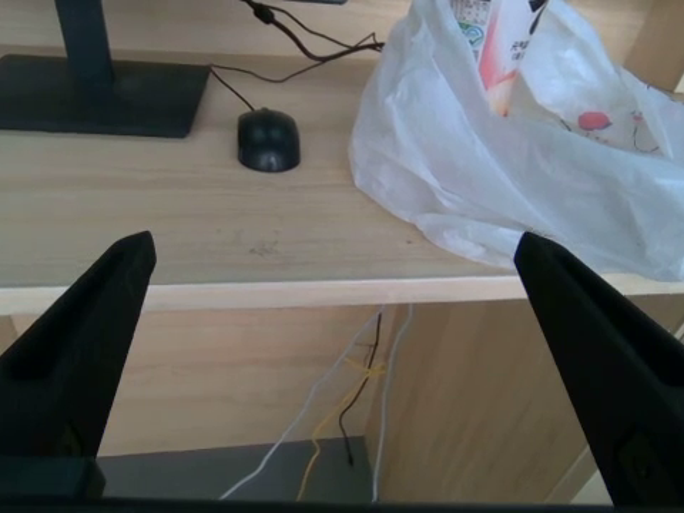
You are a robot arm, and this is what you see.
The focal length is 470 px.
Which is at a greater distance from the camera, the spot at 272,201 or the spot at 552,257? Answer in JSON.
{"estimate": "spot at 272,201"}
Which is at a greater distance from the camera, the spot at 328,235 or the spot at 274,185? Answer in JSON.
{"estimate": "spot at 274,185"}
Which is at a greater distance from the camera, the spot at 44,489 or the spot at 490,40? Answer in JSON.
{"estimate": "spot at 490,40"}
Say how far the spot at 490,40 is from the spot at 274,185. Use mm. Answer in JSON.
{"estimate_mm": 180}
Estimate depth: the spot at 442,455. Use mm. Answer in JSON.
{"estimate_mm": 779}
